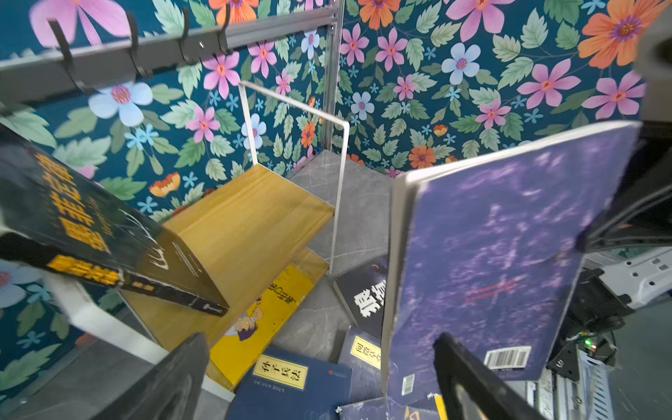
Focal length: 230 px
Can you tell me the distance from the gripper's fingers to the yellow label seen at (285, 372), in cm? Round it. Number only.
38

